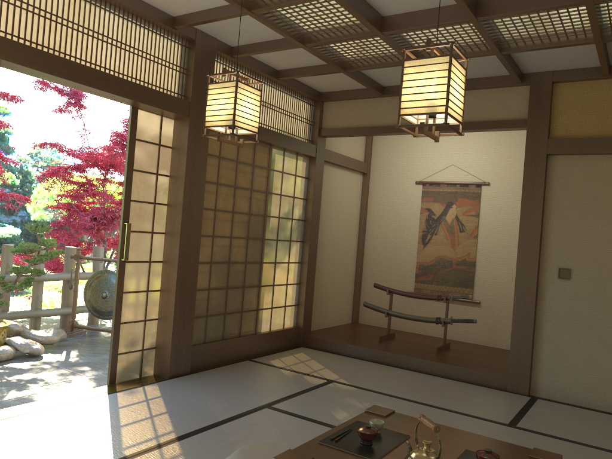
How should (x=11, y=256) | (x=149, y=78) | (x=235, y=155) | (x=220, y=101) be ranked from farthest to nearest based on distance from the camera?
(x=11, y=256)
(x=235, y=155)
(x=149, y=78)
(x=220, y=101)

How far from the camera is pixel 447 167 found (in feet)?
22.4

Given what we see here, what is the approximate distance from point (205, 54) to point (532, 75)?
3018mm

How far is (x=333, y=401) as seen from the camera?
4227 millimetres

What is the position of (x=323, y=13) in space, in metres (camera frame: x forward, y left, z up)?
(3.91, -0.13, 1.59)

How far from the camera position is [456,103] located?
2300mm

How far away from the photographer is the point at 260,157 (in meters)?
5.51

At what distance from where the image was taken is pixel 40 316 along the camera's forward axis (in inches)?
249

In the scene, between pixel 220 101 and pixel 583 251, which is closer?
pixel 220 101

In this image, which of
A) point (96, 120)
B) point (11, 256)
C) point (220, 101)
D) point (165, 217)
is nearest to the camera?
point (220, 101)

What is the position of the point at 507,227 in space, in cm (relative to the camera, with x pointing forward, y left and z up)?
(640, -243, 3)

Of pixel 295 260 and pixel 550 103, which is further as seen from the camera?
pixel 295 260

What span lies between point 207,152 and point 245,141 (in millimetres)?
1757

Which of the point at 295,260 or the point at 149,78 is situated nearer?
the point at 149,78

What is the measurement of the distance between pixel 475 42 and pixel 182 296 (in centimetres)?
320

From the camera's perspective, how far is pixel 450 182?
22.2ft

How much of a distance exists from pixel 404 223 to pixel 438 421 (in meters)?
3.52

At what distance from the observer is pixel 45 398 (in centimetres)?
409

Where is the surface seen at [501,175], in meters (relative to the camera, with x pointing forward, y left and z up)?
(6.46, -2.38, 0.66)

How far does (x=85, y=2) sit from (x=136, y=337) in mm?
2605

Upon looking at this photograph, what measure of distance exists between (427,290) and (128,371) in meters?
3.95

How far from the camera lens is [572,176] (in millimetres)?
4811

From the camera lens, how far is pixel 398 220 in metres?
7.16
